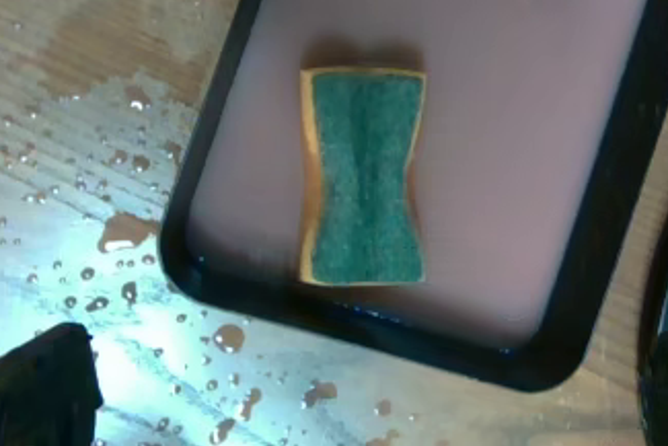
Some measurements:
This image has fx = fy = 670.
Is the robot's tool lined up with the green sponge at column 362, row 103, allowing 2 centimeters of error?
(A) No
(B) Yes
A

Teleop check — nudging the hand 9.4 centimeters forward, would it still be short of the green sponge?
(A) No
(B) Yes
B

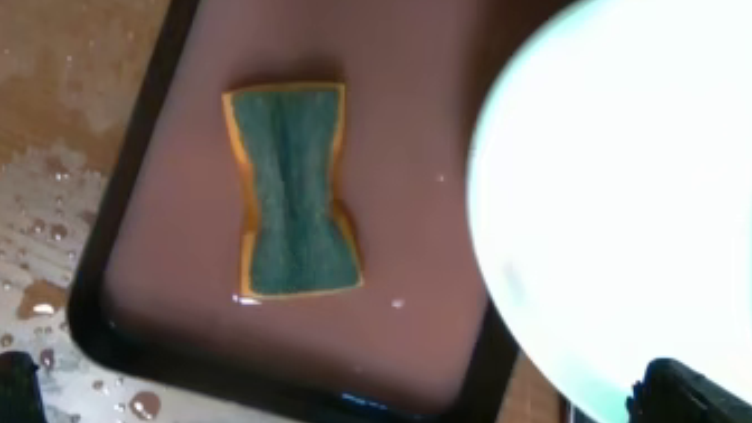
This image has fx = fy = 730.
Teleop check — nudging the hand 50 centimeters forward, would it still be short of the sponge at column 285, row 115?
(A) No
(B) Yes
A

